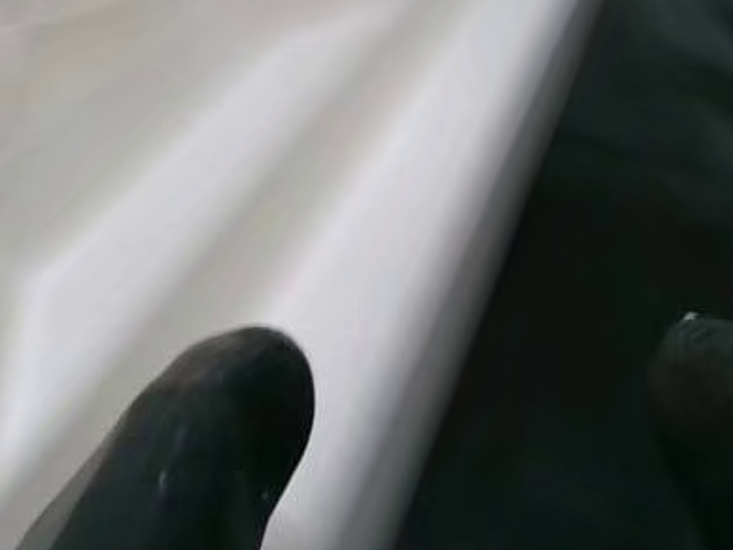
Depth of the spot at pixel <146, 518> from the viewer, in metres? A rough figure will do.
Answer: About 0.06m
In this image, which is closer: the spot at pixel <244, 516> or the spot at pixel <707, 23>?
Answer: The spot at pixel <244, 516>
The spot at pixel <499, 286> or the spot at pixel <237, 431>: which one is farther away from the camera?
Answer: The spot at pixel <499, 286>
